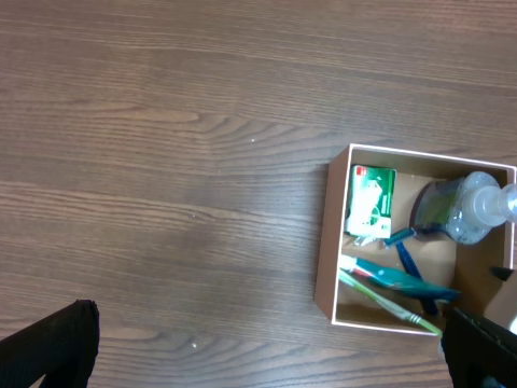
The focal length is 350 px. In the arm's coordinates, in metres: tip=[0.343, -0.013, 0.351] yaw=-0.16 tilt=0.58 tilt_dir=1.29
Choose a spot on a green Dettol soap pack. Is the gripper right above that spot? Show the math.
Green Dettol soap pack: pixel (373, 179)
Going straight down, the gripper lands at: (252, 255)
Offset right in the image ≈ 0.148 m
Offset up in the image ≈ 0.096 m
Image right, in the arm's axes = (cos(yaw), sin(yaw)) = (cos(-0.16), sin(-0.16)) = (0.987, -0.159)
Image up, in the arm's axes = (-sin(yaw), cos(yaw)) = (0.159, 0.987)
Move = offset right × image right + offset up × image up = 0.148 × (0.987, -0.159) + 0.096 × (0.159, 0.987) = (0.161, 0.071) m
Goal = tip + move = (0.343, -0.013) + (0.161, 0.071) = (0.504, 0.058) m
Distance to move = √(0.161² + 0.071²) = 0.176 m
Lined up (within 0.02 m)? 0.176 ≥ 0.02, so no
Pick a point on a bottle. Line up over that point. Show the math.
Bottle: pixel (463, 205)
Going straight down, the gripper lands at: (252, 255)
Offset right in the image ≈ 0.214 m
Offset up in the image ≈ 0.057 m
Image right, in the arm's axes = (cos(yaw), sin(yaw)) = (cos(-0.16), sin(-0.16)) = (0.987, -0.159)
Image up, in the arm's axes = (-sin(yaw), cos(yaw)) = (0.159, 0.987)
Move = offset right × image right + offset up × image up = 0.214 × (0.987, -0.159) + 0.057 × (0.159, 0.987) = (0.220, 0.022) m
Goal = tip + move = (0.343, -0.013) + (0.220, 0.022) = (0.563, 0.009) m
Distance to move = √(0.220² + 0.022²) = 0.221 m
Lined up to begin with (within 0.02 m)? 0.221 ≥ 0.02, so no
